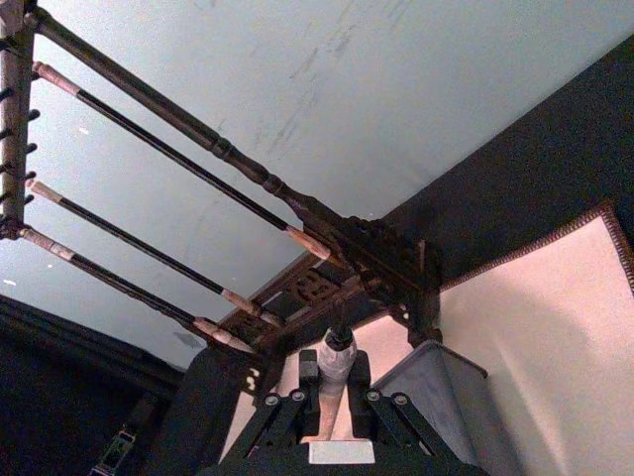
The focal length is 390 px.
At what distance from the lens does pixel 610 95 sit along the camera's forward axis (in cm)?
27.4

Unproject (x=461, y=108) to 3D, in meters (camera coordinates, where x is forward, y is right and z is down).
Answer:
(0.367, 0.138, -0.123)

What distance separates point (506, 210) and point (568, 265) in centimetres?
8.5

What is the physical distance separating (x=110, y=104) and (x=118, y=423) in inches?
33.13

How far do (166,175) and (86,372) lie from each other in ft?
2.413

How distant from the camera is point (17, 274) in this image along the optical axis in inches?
33.59

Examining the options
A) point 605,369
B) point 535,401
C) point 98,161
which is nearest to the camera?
point 605,369

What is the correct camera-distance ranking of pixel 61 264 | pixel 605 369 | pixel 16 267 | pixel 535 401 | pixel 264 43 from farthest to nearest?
pixel 16 267 → pixel 61 264 → pixel 264 43 → pixel 535 401 → pixel 605 369

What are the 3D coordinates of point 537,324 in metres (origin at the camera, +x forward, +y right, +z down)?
(0.227, 0.131, 0.051)

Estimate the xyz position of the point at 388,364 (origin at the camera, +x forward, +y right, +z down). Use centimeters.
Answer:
(32.1, 6.1, 10.4)

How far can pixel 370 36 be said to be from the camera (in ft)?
1.104

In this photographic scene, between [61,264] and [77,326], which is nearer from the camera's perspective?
[61,264]

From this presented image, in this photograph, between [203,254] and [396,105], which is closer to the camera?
[396,105]

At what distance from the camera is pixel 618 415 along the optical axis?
0.564 ft

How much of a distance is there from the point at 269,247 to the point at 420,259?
30.5 centimetres

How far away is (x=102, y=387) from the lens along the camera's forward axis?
98.7 cm

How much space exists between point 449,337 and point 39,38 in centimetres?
49.7

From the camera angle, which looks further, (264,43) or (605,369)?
(264,43)

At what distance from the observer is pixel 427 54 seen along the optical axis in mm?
338

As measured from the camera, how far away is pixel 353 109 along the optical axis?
0.392 meters

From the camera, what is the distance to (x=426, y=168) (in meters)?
0.424

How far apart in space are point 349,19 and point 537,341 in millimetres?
286

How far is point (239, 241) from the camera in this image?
1.954ft
